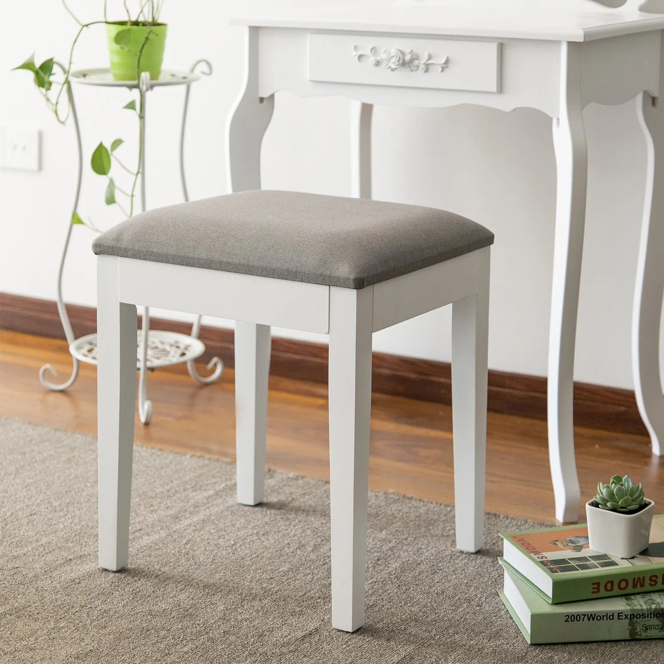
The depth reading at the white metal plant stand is 297 centimetres.
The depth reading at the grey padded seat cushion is 192 centimetres.
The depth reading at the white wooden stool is 191 centimetres.
